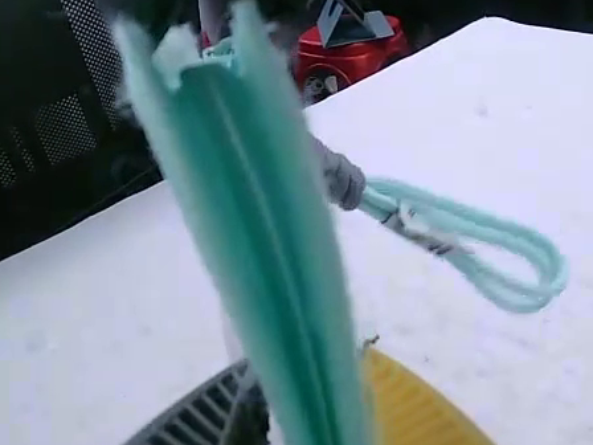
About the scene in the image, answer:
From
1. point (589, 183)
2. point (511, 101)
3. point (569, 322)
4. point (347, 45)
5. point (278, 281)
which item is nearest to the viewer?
point (278, 281)

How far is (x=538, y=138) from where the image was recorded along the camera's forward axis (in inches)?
19.45

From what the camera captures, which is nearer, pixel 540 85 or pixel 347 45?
pixel 540 85

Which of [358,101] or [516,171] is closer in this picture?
[516,171]

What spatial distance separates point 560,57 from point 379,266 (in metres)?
0.365

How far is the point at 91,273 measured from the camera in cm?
44.2

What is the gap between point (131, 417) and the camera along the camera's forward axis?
1.060 feet

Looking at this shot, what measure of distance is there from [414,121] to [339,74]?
123.6 cm

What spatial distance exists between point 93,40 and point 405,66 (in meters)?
0.320

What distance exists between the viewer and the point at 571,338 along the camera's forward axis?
0.318 metres

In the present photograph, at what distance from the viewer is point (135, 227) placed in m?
0.483

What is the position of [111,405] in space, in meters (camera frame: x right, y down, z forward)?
(-0.104, 0.103, 0.333)

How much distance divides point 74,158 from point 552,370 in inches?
19.76

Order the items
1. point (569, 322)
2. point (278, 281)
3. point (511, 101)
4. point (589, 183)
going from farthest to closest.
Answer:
point (511, 101), point (589, 183), point (569, 322), point (278, 281)

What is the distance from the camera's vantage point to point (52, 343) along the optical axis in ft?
1.261

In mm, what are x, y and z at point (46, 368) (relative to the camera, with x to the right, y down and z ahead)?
(-153, 90, 367)

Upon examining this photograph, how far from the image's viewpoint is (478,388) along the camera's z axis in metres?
0.300

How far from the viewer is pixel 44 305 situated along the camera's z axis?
16.52 inches

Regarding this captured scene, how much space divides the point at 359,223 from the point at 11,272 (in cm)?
26.8

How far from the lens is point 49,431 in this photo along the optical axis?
1.069 feet

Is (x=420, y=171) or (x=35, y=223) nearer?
(x=420, y=171)

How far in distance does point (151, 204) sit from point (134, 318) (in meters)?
0.141

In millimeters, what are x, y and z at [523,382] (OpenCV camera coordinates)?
(116, 81, 299)
